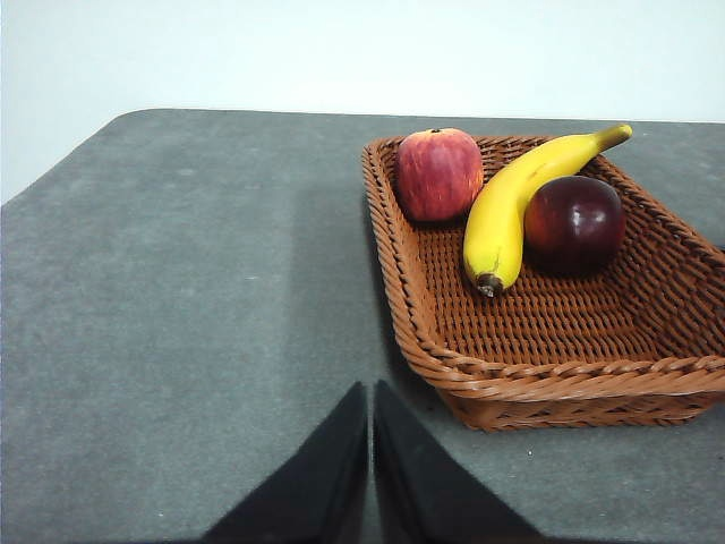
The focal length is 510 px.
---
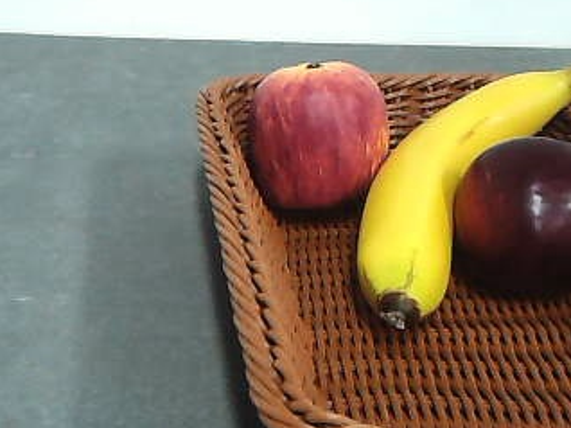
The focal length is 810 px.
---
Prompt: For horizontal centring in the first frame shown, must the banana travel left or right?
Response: left

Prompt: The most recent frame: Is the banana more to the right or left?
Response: right

